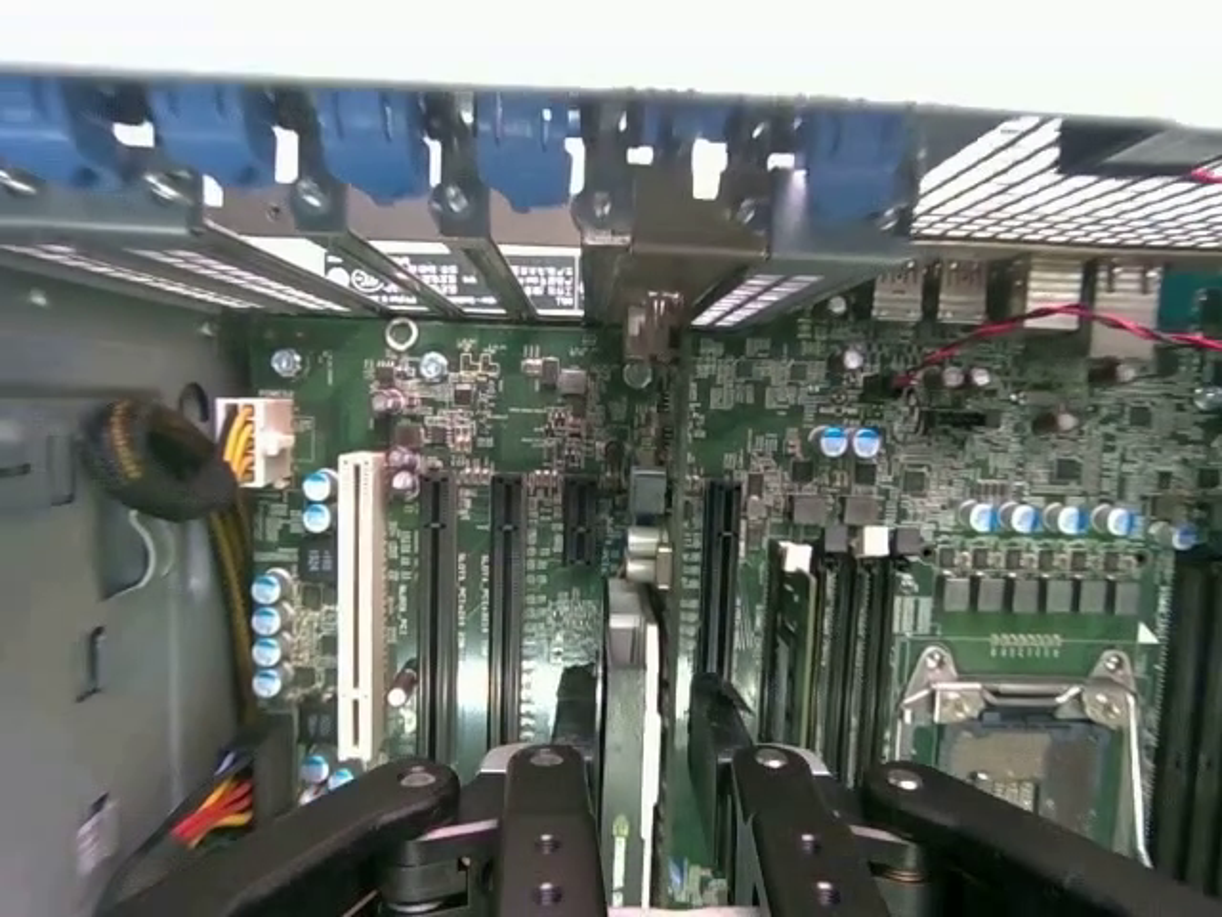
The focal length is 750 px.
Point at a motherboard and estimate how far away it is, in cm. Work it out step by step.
Pixel: (919, 553)
Opposite edges: (256, 626), (1174, 565)
Size in the image = √((1174 − 256)² + (626 − 565)²) = 920 px
True size ≈ 27.2 cm
Depth = focal length × true size ÷ size in the image = 750 × 27.2 ÷ 920 = 22.2 cm
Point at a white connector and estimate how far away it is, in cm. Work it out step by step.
Pixel: (363, 469)
Opposite edges: (360, 453), (360, 759)
Size in the image = 759 − 453 = 306 px
True size ≈ 8.6 cm
Depth = focal length × true size ÷ size in the image = 750 × 8.6 ÷ 306 = 21.1 cm
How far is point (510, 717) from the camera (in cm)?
22.3
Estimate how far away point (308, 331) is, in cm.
21.2
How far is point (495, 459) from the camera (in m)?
0.217
